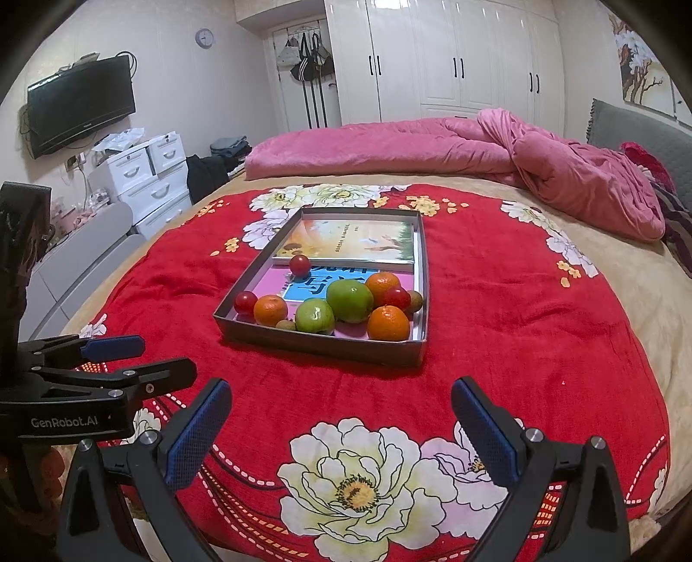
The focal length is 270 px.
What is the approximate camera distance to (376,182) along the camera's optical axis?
674mm

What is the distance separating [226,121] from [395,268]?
8.830 ft

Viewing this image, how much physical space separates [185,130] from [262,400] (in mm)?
2372

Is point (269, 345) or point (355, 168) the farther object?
point (355, 168)

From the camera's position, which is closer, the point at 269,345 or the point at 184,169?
the point at 269,345

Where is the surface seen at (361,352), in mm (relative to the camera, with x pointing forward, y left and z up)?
(241, -17, -46)

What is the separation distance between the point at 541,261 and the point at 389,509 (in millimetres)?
386

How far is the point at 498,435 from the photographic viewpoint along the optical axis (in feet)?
0.217

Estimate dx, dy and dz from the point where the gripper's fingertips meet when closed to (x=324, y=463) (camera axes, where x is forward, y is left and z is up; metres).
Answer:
(0.051, 0.016, -0.089)

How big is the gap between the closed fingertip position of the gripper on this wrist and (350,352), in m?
0.116

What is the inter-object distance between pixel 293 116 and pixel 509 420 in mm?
3756

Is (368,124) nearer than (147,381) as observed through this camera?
No

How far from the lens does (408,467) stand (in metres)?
0.167

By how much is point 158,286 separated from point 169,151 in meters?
1.366

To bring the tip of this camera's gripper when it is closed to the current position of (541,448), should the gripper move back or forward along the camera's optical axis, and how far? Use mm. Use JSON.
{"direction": "back", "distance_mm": 75}

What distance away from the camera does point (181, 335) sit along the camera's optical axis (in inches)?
11.39

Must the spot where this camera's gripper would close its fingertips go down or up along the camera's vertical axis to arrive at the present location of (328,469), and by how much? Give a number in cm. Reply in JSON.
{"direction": "down", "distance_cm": 9.2}

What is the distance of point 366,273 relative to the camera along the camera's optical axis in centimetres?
35.2

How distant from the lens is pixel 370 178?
27.85 inches

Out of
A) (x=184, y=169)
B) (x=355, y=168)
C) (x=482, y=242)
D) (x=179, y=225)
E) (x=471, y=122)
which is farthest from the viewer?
(x=184, y=169)

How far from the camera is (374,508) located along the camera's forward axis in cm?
14.8

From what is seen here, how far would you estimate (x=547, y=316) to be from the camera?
0.831 feet

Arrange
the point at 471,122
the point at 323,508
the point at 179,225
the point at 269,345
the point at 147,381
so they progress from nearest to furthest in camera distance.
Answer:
the point at 147,381
the point at 323,508
the point at 269,345
the point at 179,225
the point at 471,122

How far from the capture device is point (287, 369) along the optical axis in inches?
9.91

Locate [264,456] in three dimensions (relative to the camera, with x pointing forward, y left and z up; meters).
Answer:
(0.188, 0.066, -0.128)

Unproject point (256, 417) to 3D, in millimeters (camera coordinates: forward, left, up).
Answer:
(216, 79, -104)

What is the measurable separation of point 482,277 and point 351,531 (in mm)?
321
